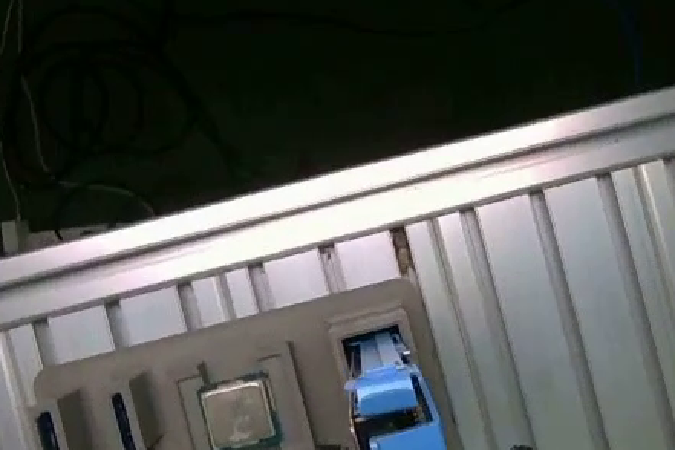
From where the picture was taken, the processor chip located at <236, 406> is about 306 mm away.
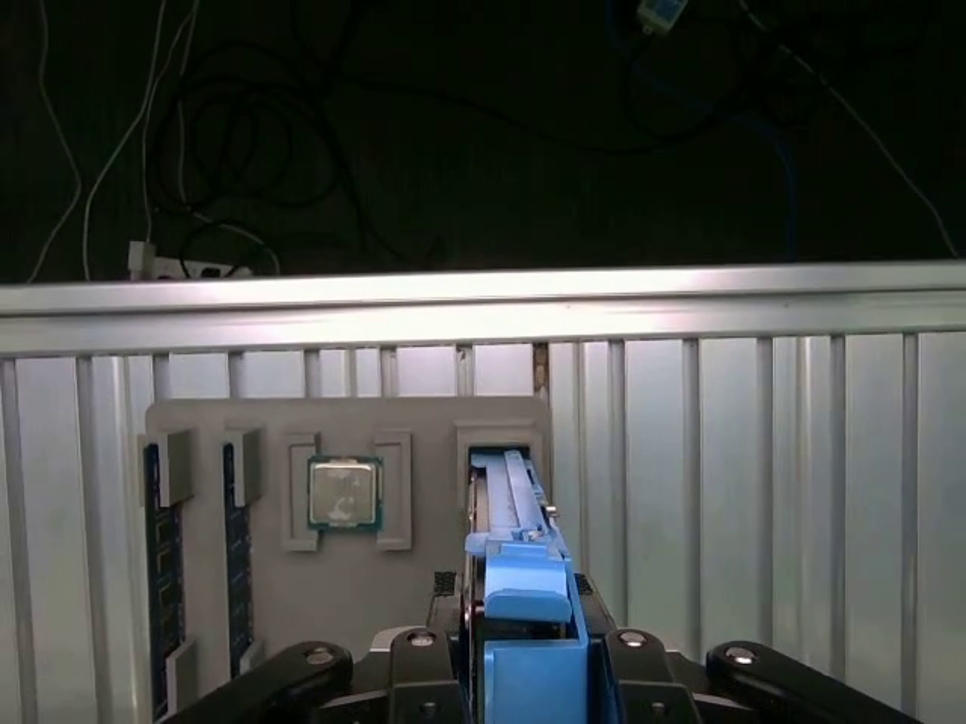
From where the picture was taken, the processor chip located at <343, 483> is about 294 mm away.
